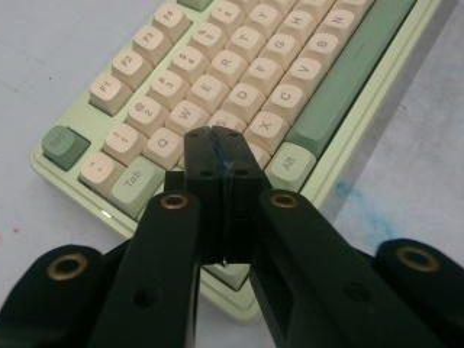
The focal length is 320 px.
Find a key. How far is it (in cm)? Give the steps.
Pixel: (206, 93)
Opposite edges: (200, 105), (217, 78)
Apparent size = √((217 − 200)² + (105 − 78)²) = 32 px
Actual size ≈ 1.7 cm
Depth = focal length × actual size ÷ apparent size = 320 × 1.7 ÷ 32 = 17.0 cm
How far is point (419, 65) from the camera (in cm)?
18.0
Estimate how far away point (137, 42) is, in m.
0.174
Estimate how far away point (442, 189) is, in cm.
15.1
